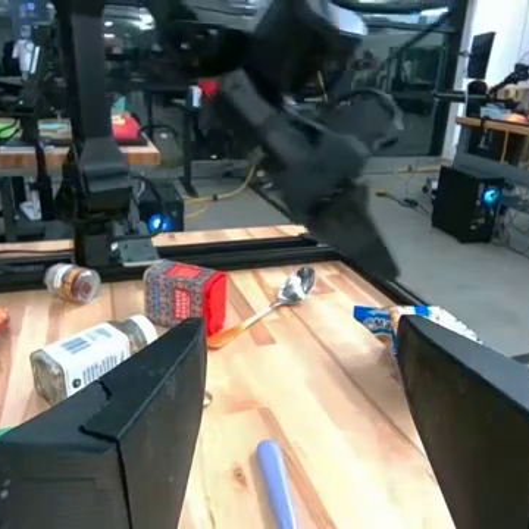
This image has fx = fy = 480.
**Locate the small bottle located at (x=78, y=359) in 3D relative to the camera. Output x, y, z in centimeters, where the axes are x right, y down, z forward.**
[-16.1, 8.4, 40.8]

